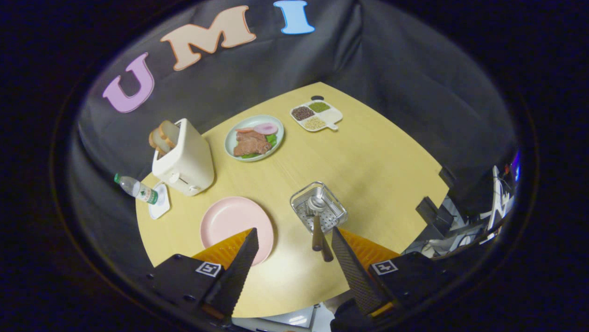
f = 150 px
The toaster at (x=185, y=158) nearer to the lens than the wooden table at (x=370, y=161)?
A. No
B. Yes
B
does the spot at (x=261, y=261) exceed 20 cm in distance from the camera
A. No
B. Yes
B
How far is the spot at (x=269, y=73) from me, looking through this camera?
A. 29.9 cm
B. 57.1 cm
B
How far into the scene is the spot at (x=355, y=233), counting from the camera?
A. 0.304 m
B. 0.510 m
A
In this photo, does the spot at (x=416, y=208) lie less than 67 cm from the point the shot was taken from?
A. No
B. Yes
B
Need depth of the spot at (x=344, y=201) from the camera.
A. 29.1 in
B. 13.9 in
B
